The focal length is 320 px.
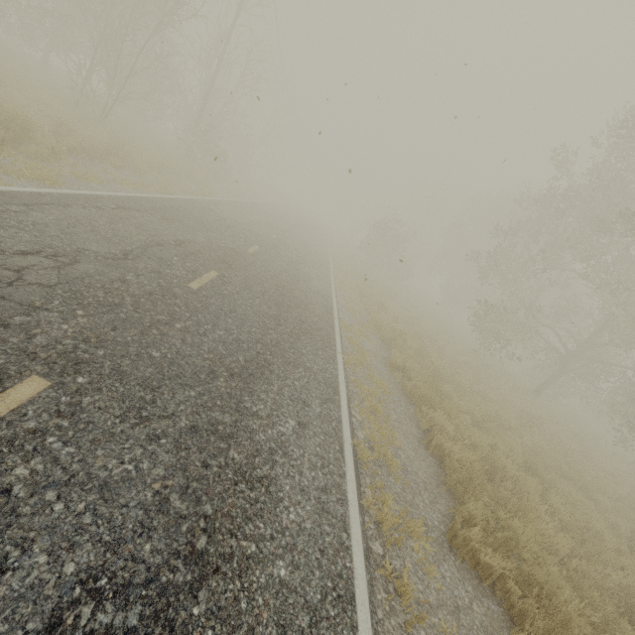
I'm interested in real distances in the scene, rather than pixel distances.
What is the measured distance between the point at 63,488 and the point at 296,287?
869 cm

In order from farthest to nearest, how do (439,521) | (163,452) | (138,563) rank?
(439,521) > (163,452) > (138,563)

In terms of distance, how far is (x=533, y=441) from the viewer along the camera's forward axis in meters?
11.3

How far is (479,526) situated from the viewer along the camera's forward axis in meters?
4.61

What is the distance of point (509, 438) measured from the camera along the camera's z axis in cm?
923

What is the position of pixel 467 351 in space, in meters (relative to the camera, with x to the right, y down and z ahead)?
(9.34, 2.13, 19.73)

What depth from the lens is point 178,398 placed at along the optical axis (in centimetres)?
370

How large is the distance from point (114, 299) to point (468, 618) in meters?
6.12

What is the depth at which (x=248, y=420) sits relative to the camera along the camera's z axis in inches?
161

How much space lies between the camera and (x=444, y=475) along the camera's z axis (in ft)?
20.4

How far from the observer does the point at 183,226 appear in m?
9.28

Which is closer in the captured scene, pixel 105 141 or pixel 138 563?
pixel 138 563

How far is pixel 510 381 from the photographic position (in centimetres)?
1864

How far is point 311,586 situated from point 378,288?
19858 millimetres

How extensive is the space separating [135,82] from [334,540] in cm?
2351

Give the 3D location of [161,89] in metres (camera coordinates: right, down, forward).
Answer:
(-11.34, -16.52, 23.03)

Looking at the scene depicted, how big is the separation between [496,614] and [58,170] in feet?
40.0

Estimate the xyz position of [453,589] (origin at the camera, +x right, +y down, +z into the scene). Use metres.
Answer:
(1.71, 3.41, 3.98)

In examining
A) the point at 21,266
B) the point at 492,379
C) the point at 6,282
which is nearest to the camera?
the point at 6,282

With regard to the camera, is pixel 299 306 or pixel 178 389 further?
pixel 299 306

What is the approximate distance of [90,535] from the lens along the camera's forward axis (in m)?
2.22

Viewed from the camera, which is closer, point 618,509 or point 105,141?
point 618,509
